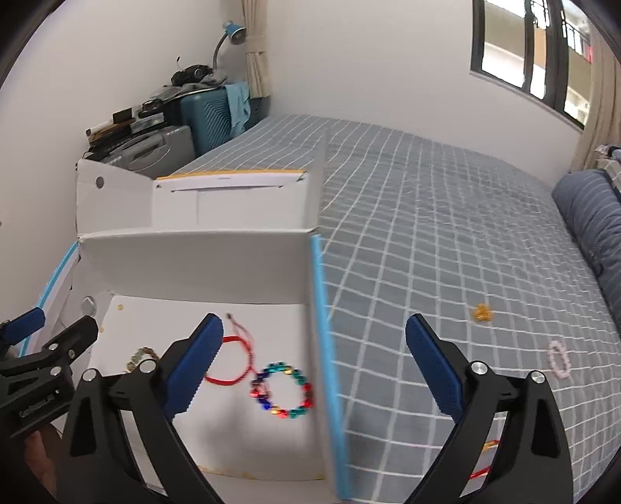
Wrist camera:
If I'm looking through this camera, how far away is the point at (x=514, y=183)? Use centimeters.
~71.3 cm
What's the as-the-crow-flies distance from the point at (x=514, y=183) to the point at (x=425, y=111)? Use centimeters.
~50.8 cm
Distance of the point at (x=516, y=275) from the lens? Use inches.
~15.1 in
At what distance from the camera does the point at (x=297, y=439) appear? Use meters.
~0.183 m
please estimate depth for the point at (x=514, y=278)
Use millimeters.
~376 mm
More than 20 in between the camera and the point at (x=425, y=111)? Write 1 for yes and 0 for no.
1
